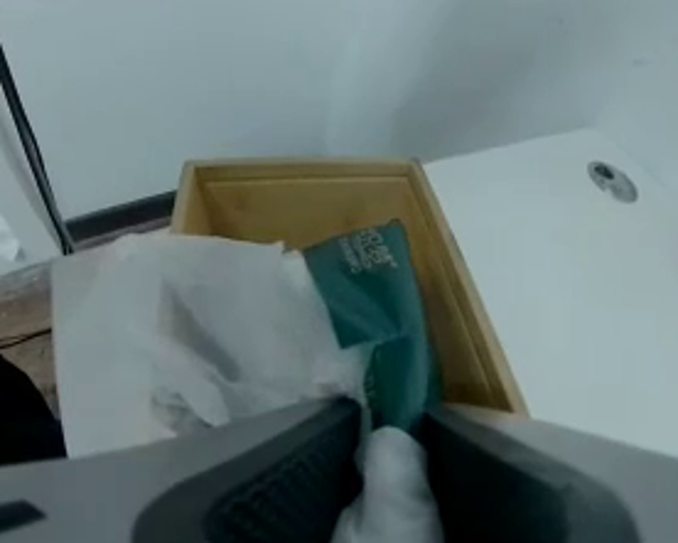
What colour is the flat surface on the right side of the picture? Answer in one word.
White
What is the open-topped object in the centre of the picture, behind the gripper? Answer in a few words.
A wooden box
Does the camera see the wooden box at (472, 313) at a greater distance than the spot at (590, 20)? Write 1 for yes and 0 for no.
0
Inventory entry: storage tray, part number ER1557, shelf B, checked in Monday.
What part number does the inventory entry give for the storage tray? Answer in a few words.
ER1557
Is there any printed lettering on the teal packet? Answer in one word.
Yes
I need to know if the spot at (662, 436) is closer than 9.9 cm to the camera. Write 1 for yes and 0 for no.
0
